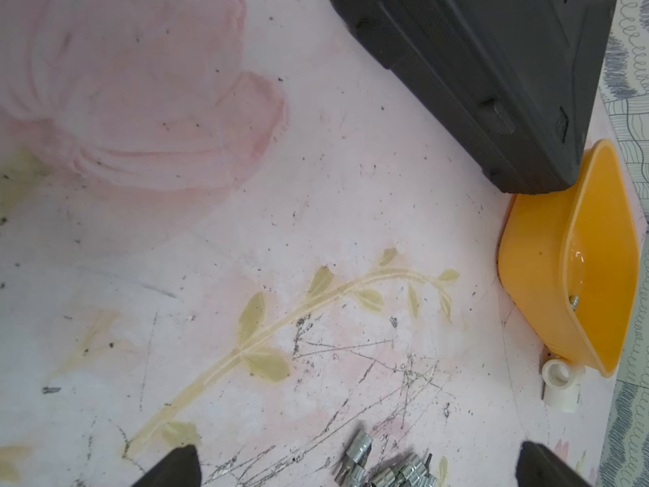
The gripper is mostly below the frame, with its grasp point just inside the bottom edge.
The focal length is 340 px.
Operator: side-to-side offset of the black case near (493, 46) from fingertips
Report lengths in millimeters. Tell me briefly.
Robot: Around 74mm right.
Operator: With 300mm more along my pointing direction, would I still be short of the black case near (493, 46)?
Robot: no
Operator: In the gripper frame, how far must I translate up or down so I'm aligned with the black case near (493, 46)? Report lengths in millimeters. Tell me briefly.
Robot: The black case near (493, 46) is 108mm up.
